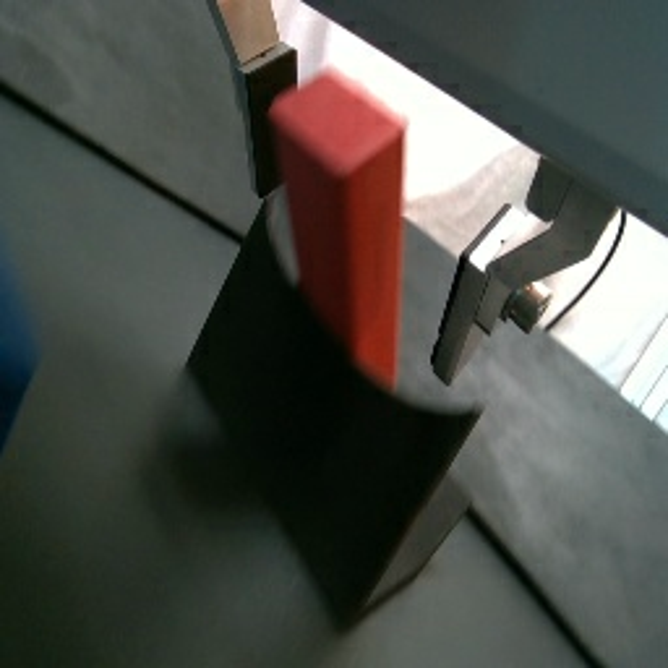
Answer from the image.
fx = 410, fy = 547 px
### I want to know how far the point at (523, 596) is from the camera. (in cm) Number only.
28.7

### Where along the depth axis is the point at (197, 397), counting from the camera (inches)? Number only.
7.3

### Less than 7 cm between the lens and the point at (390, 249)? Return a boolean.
false

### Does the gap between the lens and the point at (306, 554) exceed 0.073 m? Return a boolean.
true

